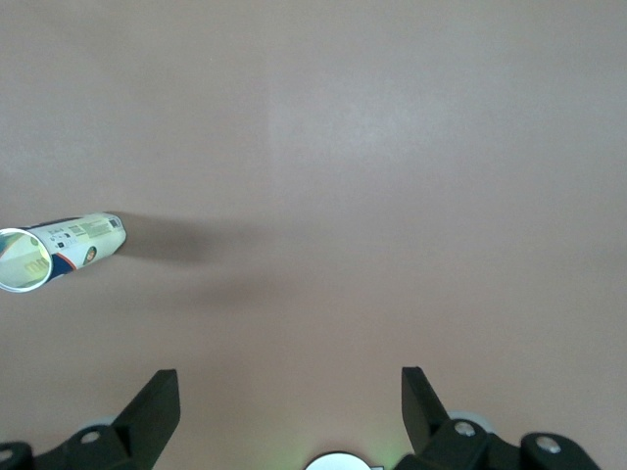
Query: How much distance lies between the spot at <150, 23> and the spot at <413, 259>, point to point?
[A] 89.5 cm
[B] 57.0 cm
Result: B
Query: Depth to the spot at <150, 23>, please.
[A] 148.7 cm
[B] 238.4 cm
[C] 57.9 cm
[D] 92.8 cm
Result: C
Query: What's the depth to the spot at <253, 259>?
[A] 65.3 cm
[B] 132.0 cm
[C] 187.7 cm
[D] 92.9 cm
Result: A
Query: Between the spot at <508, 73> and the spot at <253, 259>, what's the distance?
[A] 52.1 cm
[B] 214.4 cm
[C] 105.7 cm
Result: A
